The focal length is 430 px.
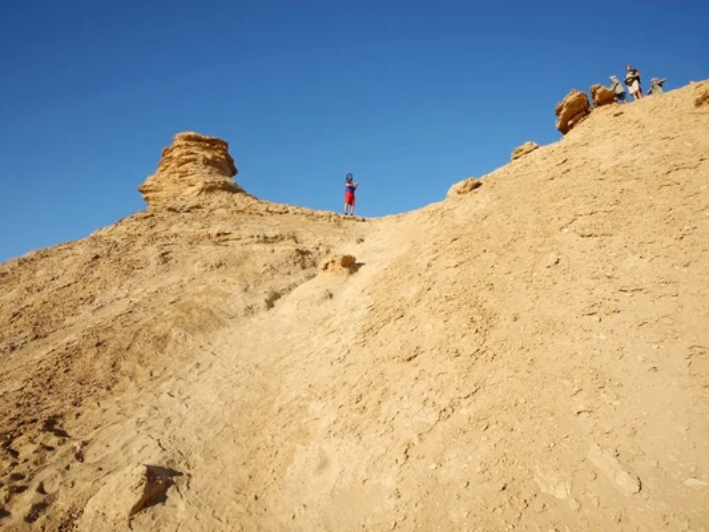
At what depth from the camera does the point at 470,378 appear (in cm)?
550

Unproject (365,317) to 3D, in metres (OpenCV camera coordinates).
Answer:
(0.19, 0.94, 7.90)

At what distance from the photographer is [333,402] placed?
6.35m

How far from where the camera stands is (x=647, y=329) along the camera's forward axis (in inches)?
198

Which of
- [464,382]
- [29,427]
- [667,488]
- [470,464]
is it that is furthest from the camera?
[29,427]

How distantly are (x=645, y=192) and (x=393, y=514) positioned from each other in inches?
240

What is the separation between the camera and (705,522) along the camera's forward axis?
3419mm

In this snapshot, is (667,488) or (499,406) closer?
(667,488)

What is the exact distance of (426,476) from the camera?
4692 mm

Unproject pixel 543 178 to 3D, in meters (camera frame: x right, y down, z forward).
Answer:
(3.80, -1.75, 8.71)

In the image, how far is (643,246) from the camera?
6037 millimetres

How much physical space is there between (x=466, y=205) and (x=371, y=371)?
4662 millimetres

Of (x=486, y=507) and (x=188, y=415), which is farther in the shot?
(x=188, y=415)

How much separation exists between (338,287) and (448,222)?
286cm

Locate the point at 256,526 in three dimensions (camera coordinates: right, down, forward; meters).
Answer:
(-1.17, 3.08, 5.08)

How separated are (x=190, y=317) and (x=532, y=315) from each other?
7.22 m

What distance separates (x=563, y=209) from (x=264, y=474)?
20.9 feet

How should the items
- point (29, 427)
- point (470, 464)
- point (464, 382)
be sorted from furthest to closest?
point (29, 427) → point (464, 382) → point (470, 464)

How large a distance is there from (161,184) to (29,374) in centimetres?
1130

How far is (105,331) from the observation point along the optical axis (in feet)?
29.8

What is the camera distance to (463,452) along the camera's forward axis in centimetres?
473

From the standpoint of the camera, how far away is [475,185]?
9985mm

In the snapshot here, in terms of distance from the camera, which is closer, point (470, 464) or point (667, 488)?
point (667, 488)
